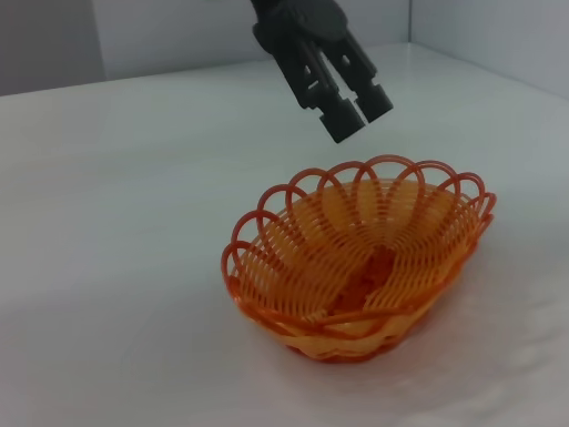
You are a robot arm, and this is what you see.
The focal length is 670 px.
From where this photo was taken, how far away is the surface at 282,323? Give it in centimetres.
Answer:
29.0 centimetres
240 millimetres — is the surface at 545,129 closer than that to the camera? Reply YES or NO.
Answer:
NO
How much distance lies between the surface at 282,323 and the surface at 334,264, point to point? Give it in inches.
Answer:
4.1 inches
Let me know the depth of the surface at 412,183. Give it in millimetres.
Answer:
424 millimetres
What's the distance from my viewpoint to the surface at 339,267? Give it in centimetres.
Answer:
38.4 centimetres
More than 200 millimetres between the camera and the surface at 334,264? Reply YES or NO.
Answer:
YES
